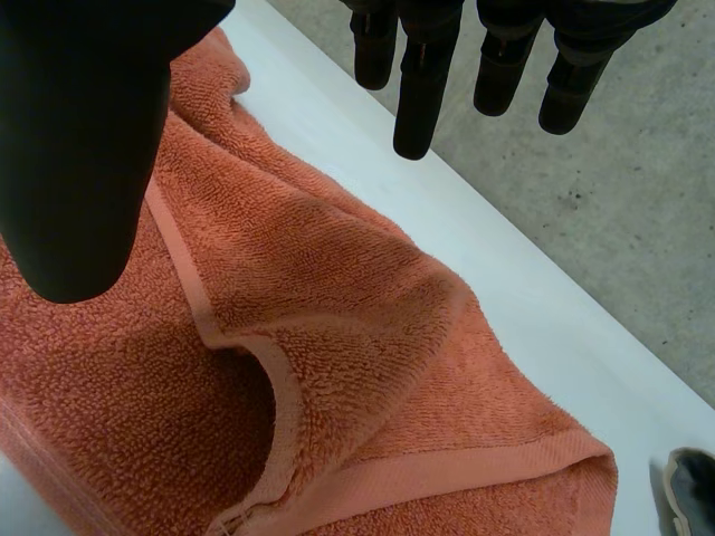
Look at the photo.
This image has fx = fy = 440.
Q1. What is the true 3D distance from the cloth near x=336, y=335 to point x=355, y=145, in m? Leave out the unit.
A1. 0.325

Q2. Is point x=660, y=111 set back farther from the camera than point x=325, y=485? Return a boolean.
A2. true

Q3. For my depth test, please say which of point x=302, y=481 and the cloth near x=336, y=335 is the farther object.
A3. cloth near x=336, y=335

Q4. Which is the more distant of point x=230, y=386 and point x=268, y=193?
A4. point x=268, y=193

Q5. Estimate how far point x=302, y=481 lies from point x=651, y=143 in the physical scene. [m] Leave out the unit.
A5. 0.543

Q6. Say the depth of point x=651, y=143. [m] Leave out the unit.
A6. 0.481

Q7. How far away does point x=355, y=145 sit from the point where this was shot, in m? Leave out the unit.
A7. 0.429

